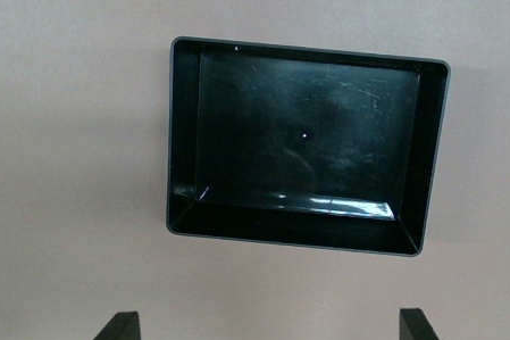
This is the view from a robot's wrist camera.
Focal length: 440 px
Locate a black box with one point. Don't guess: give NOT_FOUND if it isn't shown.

(433, 152)

